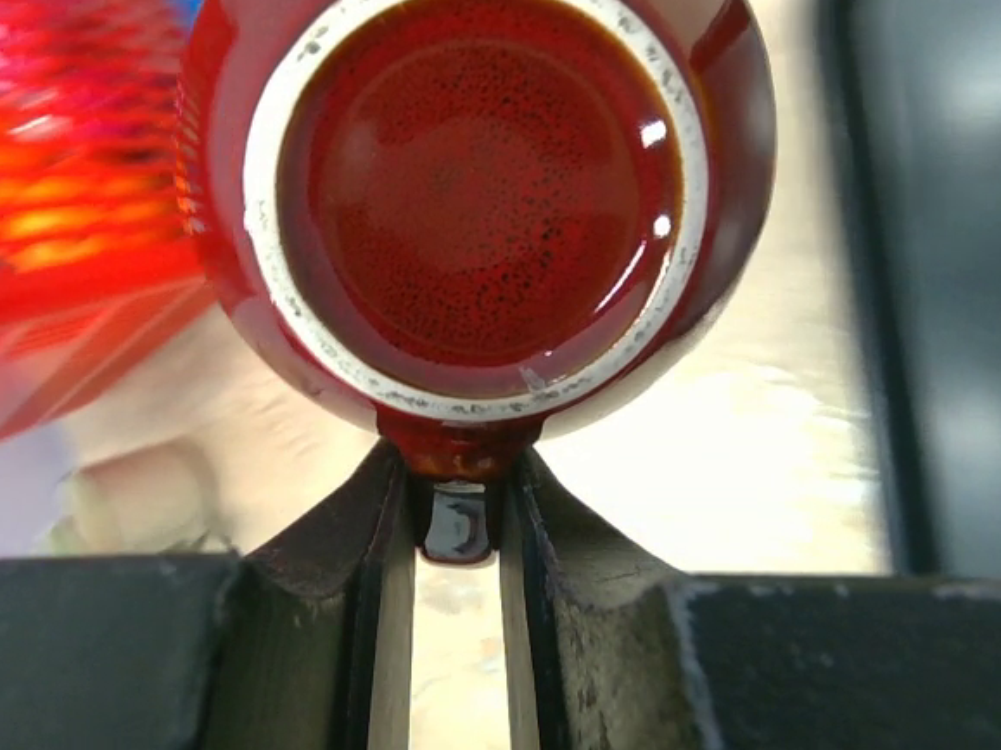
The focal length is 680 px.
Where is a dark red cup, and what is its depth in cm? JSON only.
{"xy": [478, 168], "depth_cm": 8.5}
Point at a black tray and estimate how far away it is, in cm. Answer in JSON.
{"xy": [911, 12], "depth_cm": 20.9}
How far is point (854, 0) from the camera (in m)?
0.206
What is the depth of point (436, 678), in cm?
44.7
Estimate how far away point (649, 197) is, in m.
0.085
